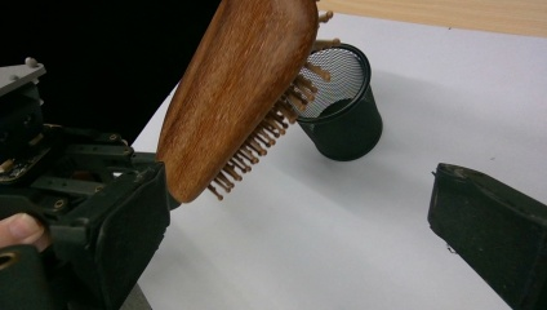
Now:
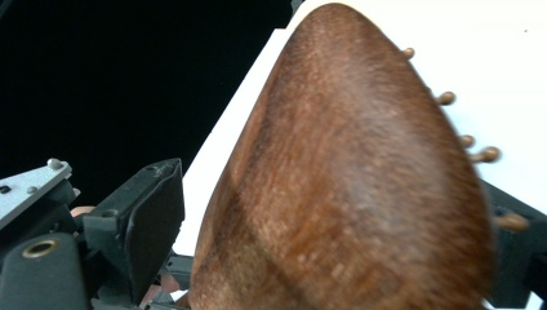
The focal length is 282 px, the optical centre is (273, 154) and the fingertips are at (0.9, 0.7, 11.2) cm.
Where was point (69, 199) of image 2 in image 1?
[38, 101]
